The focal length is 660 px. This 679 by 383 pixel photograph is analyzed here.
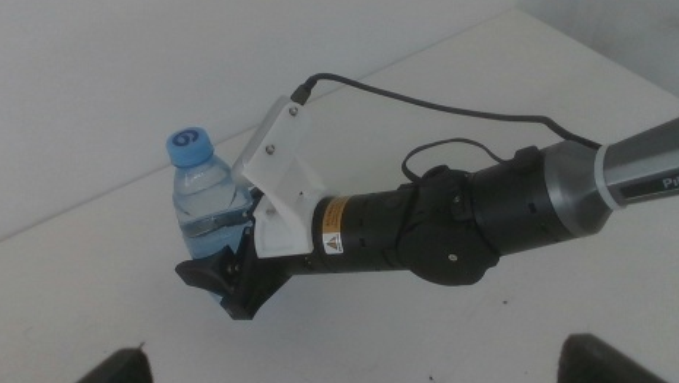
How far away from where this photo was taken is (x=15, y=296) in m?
0.596

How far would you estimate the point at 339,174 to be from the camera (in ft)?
2.246

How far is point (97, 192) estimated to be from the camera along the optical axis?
679 mm

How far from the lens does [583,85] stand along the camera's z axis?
2.518 ft

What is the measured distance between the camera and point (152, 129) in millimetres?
675

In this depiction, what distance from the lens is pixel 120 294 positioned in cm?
59.2

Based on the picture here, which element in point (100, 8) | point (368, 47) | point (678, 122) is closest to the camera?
point (678, 122)

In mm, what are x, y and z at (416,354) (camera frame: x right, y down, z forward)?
(63, 133, 535)

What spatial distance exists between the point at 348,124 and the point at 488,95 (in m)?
0.166

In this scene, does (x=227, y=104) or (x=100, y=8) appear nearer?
(x=100, y=8)

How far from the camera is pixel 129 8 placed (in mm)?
583

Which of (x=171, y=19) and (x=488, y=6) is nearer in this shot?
(x=171, y=19)

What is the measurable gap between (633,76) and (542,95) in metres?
0.113

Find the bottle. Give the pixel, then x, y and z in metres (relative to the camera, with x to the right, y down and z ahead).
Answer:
(203, 198), at (-0.094, 0.005, 0.458)

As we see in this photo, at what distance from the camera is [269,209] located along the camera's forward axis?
458mm

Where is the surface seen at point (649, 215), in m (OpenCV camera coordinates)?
(0.293, 0.023, 0.627)

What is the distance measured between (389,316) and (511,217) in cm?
21.7

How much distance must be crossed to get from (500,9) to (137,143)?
0.521 metres
